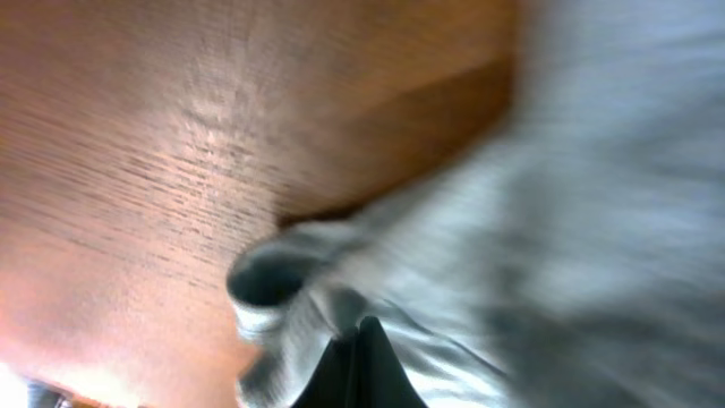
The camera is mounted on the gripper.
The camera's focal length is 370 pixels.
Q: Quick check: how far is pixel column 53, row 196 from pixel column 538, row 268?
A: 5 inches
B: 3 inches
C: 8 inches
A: A
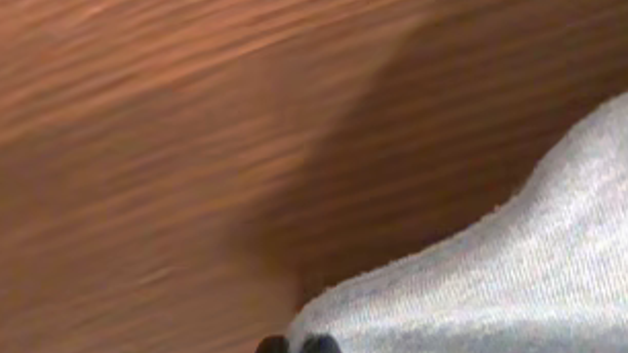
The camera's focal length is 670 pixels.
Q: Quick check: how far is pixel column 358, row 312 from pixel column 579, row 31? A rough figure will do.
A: 2 inches.
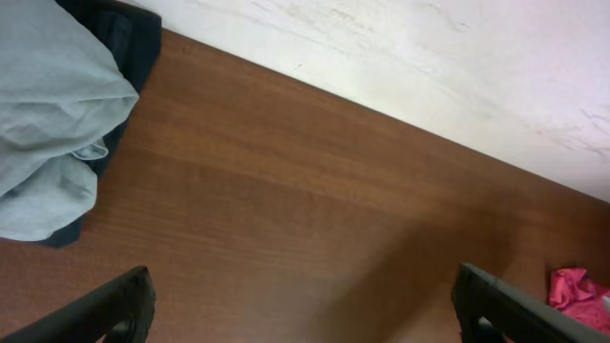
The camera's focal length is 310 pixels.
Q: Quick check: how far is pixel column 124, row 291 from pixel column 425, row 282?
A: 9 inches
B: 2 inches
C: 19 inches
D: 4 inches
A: C
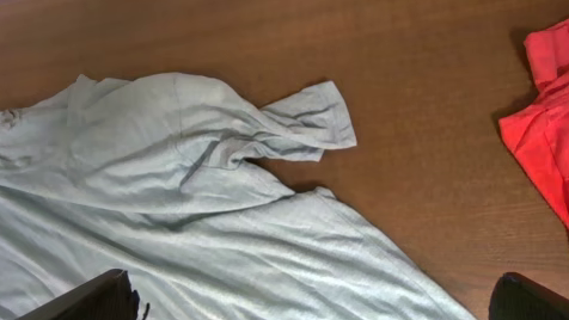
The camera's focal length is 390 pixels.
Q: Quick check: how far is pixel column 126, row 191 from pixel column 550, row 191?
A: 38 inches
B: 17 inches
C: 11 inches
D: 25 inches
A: B
